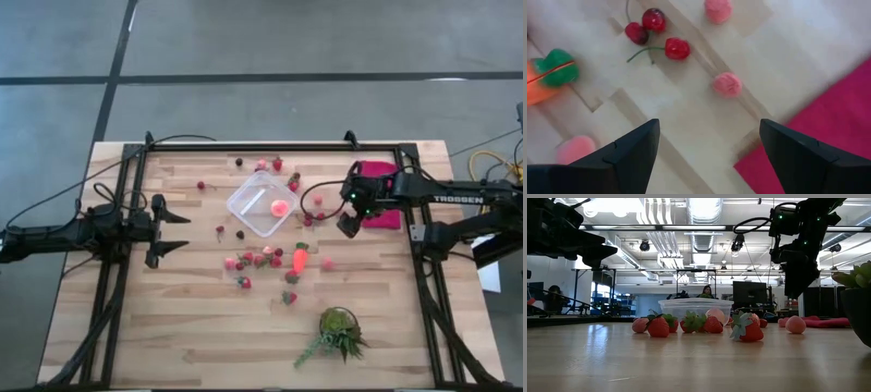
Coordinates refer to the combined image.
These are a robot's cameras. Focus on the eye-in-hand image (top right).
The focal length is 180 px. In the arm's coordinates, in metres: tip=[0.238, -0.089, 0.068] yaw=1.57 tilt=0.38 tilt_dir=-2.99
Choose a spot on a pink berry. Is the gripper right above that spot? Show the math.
Pink berry: pixel (727, 85)
Spot straight below the gripper: (712, 115)
Gap right in the image ≈ 0.014 m
Gap up in the image ≈ 0.031 m
Image right, in the arm's axes = (cos(yaw), sin(yaw)) = (cos(1.57), sin(1.57)) = (0.001, 1.000)
Image up, in the arm's axes = (-sin(yaw), cos(yaw)) = (-1.000, 0.001)
Move = gap right × image right + gap up × image up = 0.014 × (0.001, 1.000) + 0.031 × (-1.000, 0.001) = (-0.031, 0.014) m
New position = tip + move = (0.238, -0.089) + (-0.031, 0.014) = (0.207, -0.075) m
Length of the move = √((-0.031)² + 0.014²) = 0.034 m
Lined up (within 0.02 m)? 0.034 ≥ 0.02, so no
